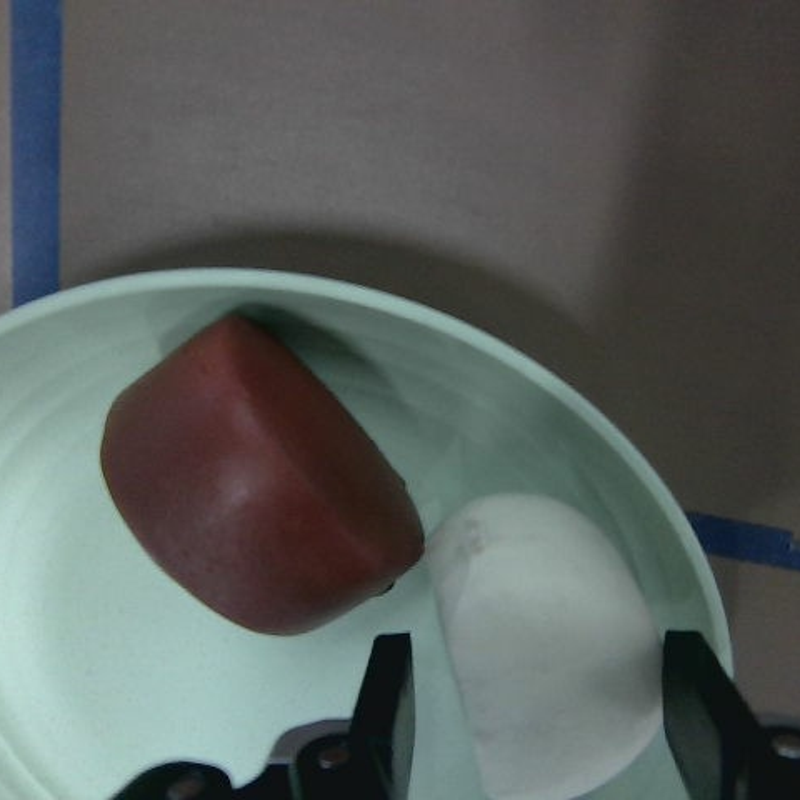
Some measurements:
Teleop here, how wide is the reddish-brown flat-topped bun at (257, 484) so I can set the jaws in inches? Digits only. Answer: 2.3
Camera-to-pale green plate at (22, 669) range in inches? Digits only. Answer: 7.5
